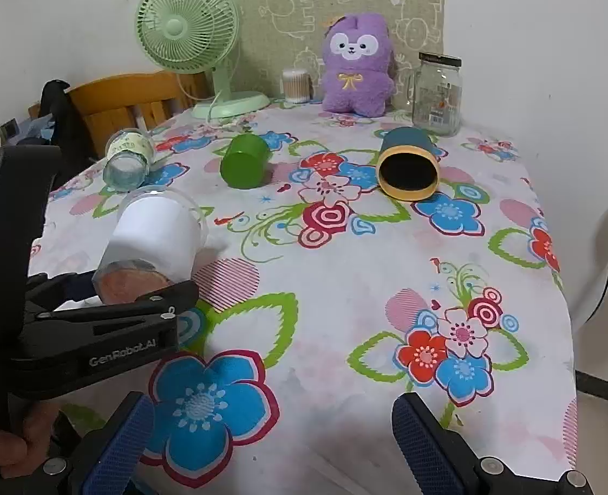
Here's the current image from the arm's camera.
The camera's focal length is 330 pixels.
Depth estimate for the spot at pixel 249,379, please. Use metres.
0.184

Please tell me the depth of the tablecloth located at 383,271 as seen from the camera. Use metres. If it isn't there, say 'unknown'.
0.255

